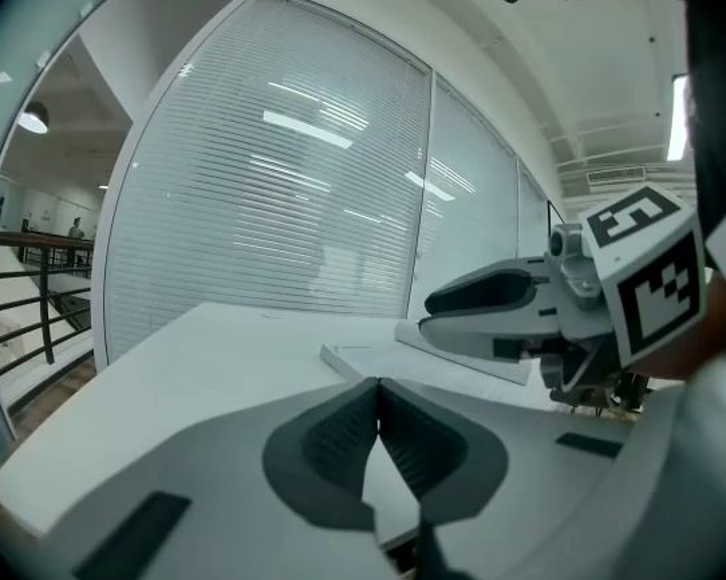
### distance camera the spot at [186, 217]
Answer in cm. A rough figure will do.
44 cm

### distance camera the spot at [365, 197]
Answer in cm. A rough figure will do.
69 cm

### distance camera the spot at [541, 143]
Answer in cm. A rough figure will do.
160 cm

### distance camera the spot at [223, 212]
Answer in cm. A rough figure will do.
48 cm

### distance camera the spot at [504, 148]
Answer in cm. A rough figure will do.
120 cm

